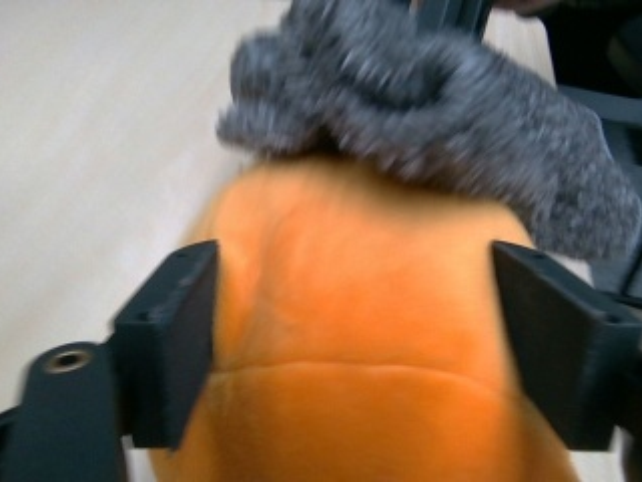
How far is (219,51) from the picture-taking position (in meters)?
0.36

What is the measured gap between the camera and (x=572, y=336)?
0.07m

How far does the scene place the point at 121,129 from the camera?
0.976 feet

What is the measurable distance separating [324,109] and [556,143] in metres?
0.08

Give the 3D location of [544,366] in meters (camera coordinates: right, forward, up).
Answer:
(0.039, 0.076, -0.022)

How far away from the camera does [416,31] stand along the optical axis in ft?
0.39

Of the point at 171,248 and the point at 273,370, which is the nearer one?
the point at 273,370

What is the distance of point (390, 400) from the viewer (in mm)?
77

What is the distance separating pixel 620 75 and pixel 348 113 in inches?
11.18

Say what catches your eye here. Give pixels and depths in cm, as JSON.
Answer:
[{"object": "round orange plush toy", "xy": [362, 332], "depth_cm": 8.2}]

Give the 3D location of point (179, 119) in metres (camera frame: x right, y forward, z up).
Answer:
(-0.099, 0.302, 0.085)

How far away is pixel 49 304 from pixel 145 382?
0.588 ft

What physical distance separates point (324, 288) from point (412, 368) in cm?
2.3

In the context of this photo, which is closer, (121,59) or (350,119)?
(350,119)

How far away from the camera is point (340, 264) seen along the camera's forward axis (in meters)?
0.09

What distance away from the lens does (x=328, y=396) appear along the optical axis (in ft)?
0.26

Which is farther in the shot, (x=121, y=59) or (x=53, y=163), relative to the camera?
(x=121, y=59)

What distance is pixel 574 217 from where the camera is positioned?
0.508 ft
